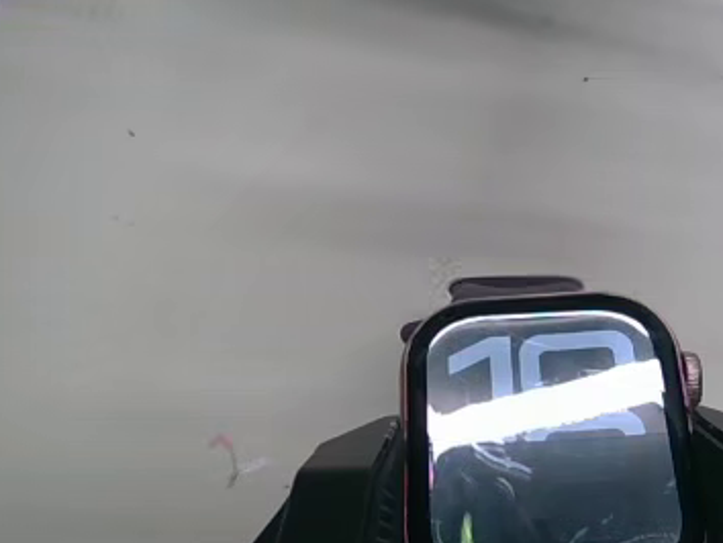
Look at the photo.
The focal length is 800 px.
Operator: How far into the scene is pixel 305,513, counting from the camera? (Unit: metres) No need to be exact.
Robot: 0.07 m
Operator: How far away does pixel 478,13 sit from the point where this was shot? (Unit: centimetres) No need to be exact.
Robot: 26 cm
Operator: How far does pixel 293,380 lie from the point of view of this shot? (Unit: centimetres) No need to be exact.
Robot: 18 cm
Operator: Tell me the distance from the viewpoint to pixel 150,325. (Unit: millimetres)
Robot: 179 mm
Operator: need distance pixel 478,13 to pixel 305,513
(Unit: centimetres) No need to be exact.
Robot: 22 cm
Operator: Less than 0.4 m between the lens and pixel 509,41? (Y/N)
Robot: Y
